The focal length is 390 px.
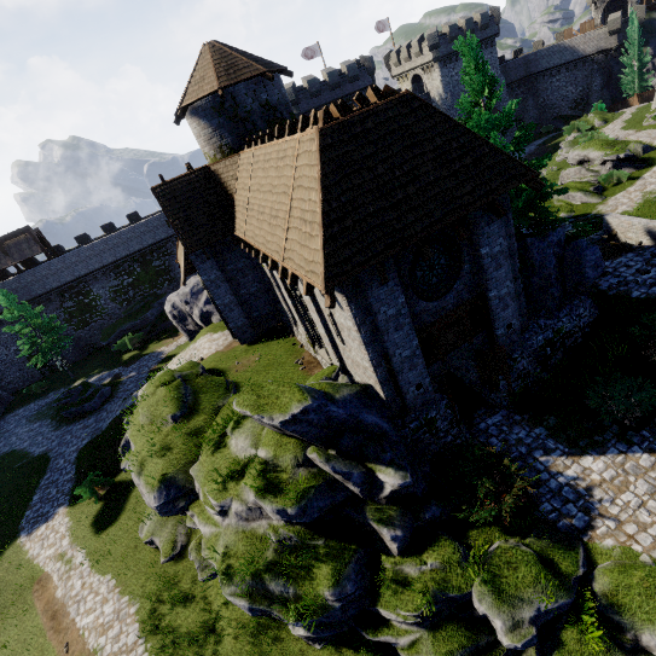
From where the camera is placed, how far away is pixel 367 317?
10580 mm

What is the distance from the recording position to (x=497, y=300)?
39.5 ft

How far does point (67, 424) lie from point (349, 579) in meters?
29.4

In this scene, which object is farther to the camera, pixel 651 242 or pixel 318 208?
pixel 651 242

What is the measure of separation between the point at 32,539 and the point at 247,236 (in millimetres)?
20175

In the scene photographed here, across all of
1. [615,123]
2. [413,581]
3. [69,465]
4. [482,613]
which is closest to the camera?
[482,613]

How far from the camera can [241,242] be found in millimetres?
19580

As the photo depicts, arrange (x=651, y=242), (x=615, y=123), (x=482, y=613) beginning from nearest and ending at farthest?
(x=482, y=613) < (x=651, y=242) < (x=615, y=123)

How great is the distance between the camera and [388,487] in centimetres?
1079

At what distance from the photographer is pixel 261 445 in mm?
12614

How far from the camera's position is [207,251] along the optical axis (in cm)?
1972

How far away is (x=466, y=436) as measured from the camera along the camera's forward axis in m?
13.0

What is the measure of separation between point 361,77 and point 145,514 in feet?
154

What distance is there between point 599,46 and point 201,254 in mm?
60195

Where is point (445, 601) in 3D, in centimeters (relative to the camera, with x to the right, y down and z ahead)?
(299, 691, 987)

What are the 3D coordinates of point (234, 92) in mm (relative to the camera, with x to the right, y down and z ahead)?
(-4360, -11151, 18168)

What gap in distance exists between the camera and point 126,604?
16019 millimetres

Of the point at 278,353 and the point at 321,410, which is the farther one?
the point at 278,353

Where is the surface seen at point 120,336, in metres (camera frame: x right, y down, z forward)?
(-21.60, 0.80, 41.48)

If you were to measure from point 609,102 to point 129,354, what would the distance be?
66855 millimetres

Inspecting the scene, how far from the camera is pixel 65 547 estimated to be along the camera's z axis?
2012 cm

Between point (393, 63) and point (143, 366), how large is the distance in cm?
5123
